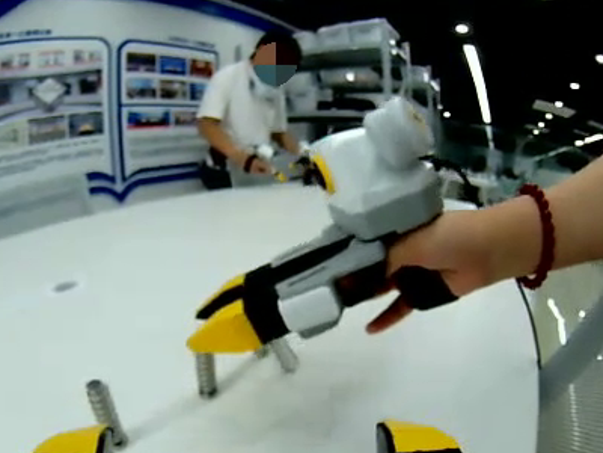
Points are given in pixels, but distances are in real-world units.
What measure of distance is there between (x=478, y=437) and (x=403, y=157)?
212 millimetres

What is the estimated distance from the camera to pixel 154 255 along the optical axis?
0.53 m

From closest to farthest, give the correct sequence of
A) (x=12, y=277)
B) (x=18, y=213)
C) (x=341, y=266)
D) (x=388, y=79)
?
(x=341, y=266) < (x=12, y=277) < (x=18, y=213) < (x=388, y=79)

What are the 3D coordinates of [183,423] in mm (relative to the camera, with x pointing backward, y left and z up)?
(-189, 82, -142)

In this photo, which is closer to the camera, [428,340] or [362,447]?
[362,447]

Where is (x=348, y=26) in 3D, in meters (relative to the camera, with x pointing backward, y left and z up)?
(-2.258, -0.464, 1.649)

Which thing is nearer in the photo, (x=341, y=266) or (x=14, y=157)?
(x=341, y=266)

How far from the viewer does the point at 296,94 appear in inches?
107.34

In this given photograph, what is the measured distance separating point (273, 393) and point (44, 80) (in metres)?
2.27

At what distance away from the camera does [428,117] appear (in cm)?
316.9

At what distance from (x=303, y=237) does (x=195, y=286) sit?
1.006 feet

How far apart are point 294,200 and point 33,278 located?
35.21 inches

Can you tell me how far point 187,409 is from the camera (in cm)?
20.2

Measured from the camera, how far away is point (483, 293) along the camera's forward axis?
447 millimetres

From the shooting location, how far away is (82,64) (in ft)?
5.29

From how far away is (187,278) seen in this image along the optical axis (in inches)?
17.45

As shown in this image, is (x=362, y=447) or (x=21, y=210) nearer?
(x=362, y=447)

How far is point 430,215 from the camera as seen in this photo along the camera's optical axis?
183 mm

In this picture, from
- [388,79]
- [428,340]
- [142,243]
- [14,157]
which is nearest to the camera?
[428,340]

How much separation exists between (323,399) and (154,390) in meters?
0.14

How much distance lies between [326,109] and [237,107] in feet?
3.94

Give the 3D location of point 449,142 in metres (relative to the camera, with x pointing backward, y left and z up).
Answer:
(-5.078, -2.631, 1.521)

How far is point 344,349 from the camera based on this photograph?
0.980 ft
